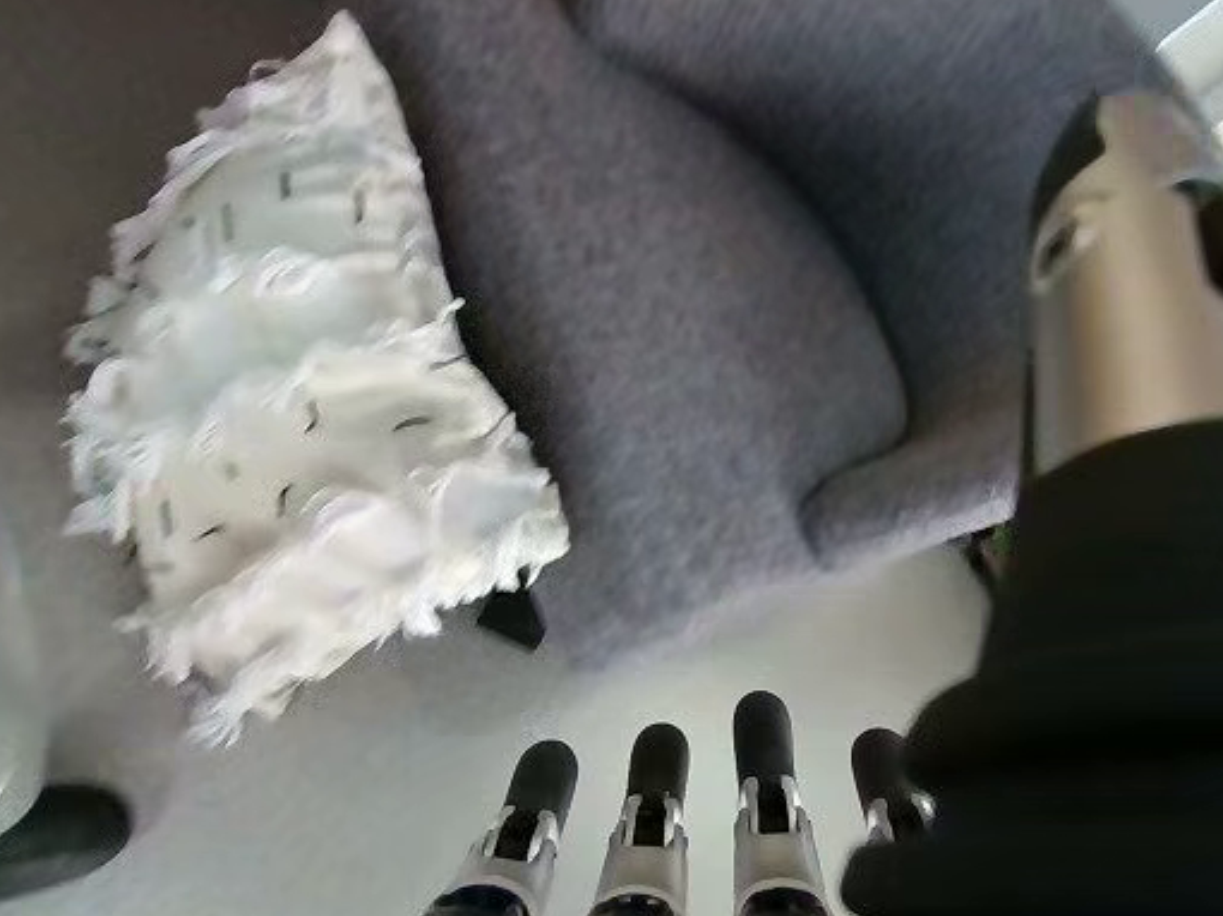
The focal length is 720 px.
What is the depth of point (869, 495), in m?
0.592
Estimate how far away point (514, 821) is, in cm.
11.2
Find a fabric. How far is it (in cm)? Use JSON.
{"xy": [293, 437], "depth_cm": 45.3}
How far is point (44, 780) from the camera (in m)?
0.528
